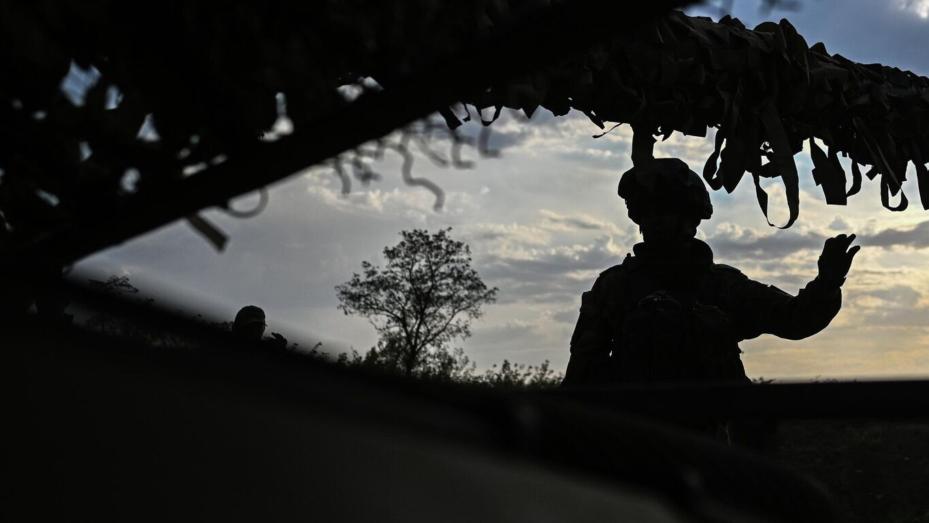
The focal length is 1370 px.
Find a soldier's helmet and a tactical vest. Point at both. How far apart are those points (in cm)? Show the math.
Soldier's helmet: at (664, 190), depth ≈ 391.9 cm
Tactical vest: at (671, 327), depth ≈ 376.2 cm
Difference across the image ≈ 38.4 cm
Depth difference = 391.9 - 376.2 = 15.7 cm
Total distance = sqrt(difference across the image^2 + depth difference^2) = sqrt(38.4^2 + 15.7^2) = 41.5 cm
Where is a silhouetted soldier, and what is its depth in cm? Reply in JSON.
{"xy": [687, 294], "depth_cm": 397.6}
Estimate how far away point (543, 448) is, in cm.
157.5
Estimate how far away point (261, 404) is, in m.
1.508
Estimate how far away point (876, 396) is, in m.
2.370
